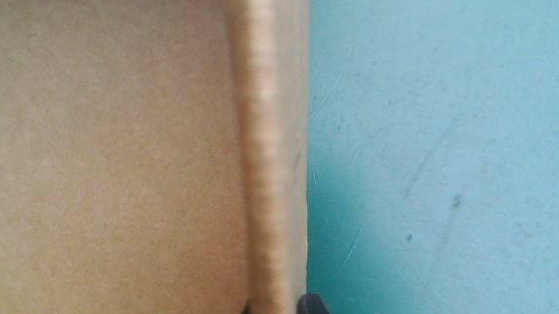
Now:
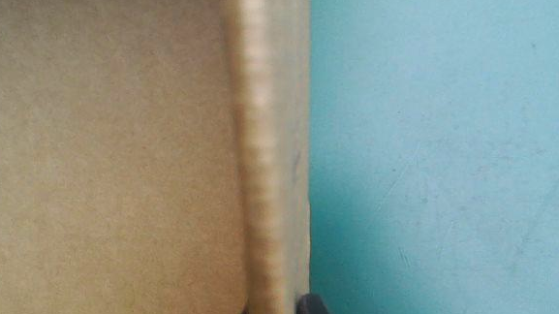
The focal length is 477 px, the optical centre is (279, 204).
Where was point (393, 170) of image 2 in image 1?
[315, 97]
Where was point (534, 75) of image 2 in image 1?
[449, 19]
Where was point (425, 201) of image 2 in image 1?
[340, 127]
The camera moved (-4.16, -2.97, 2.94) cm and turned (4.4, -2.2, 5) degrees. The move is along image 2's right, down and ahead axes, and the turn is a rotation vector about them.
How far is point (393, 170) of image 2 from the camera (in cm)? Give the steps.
Match in image 1: (315, 97)
Lens distortion: small
With the camera's turn undone = (315, 97) rotated by (-4.4, 2.2, -5) degrees = (325, 131)
Parallax in x = 325 − 393 = -68 px
Pixels from centre = 325 − 279 = 46 px
Depth = (focal length × move right − pixels from centre × move ahead) / parallax = (477 × (-4.16) − 46 × 2.94) / (-68) = (-1984.32 − 135.24) / (-68) = -2119.56 / (-68) = 31.2 cm
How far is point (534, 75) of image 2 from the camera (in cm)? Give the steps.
Match in image 1: (449, 19)
Lens distortion: small
With the camera's turn undone = (449, 19) rotated by (-4.4, 2.2, -5) degrees = (450, 43)
Parallax in x = 450 − 534 = -84 px
Pixels from centre = 450 − 279 = 171 px
Depth = (focal length × move right − pixels from centre × move ahead) / parallax = (477 × (-4.16) − 171 × 2.94) / (-84) = (-1984.32 − 502.74) / (-84) = -2487.06 / (-84) = 29.6 cm
